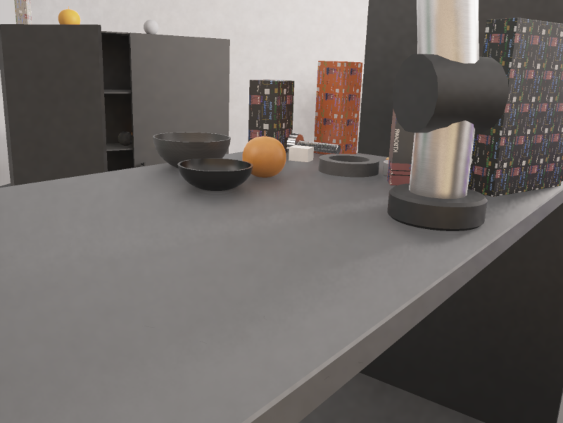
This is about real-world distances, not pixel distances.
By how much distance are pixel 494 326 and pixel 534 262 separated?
0.712 feet

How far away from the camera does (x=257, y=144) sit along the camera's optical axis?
908 millimetres

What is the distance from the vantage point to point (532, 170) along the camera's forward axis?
90.5cm

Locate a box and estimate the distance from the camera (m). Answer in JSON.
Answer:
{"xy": [271, 109], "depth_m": 1.142}

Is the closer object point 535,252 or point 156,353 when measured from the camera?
point 156,353

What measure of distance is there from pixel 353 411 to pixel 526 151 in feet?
3.287

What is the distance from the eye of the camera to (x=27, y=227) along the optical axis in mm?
618

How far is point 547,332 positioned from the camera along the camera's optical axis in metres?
1.418

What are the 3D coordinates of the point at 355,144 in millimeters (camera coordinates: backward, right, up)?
(-1230, 166, 150)

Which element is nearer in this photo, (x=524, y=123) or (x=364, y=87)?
(x=524, y=123)

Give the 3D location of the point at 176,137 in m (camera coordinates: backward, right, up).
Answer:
(-1.055, -0.202, 0.143)

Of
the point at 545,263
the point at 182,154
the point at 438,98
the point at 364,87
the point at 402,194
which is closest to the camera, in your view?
the point at 438,98

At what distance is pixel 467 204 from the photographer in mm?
660

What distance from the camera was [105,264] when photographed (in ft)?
1.688

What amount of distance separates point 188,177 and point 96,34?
1.005 metres

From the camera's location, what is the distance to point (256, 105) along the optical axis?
1.152 m

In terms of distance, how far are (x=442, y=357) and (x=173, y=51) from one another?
4.730ft

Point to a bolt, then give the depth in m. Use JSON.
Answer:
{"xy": [317, 146], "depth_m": 1.149}

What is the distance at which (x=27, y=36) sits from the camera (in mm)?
1718
